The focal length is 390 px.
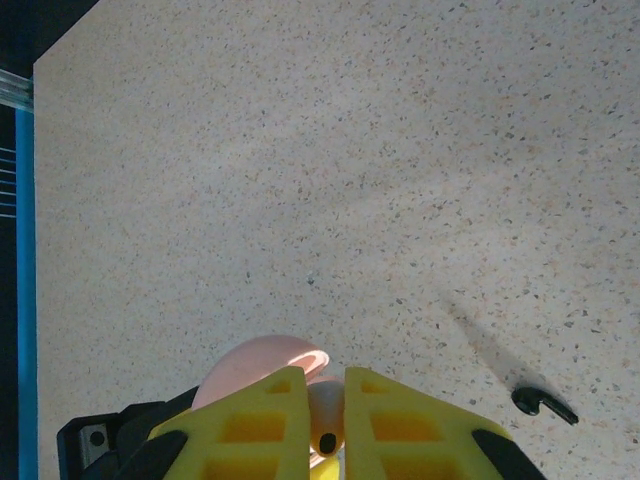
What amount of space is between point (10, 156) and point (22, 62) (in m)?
0.149

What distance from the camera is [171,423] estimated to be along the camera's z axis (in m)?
0.066

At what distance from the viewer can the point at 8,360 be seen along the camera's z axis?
1.875ft

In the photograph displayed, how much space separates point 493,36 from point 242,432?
0.269 m

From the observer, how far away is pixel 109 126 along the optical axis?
47.5 cm

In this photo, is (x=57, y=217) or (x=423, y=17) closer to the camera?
(x=423, y=17)

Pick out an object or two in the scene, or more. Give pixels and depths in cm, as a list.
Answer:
- open lid (256,362): 11.5 cm
- black earbud (530,400): 21.0 cm
- held earbud (325,415): 8.4 cm

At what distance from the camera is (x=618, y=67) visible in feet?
0.684

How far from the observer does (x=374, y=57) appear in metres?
0.288

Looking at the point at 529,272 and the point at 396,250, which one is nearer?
the point at 529,272

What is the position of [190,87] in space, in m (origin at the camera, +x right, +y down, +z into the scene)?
(-0.134, -0.160, 0.398)

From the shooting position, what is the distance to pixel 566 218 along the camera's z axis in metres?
0.215

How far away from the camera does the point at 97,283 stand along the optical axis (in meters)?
0.461

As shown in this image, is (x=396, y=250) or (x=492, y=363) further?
(x=396, y=250)

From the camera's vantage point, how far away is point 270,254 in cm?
32.5

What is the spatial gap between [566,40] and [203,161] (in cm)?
30.1

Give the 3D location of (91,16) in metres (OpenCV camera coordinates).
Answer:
(-0.311, -0.308, 0.523)

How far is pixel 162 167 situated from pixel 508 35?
0.335 meters
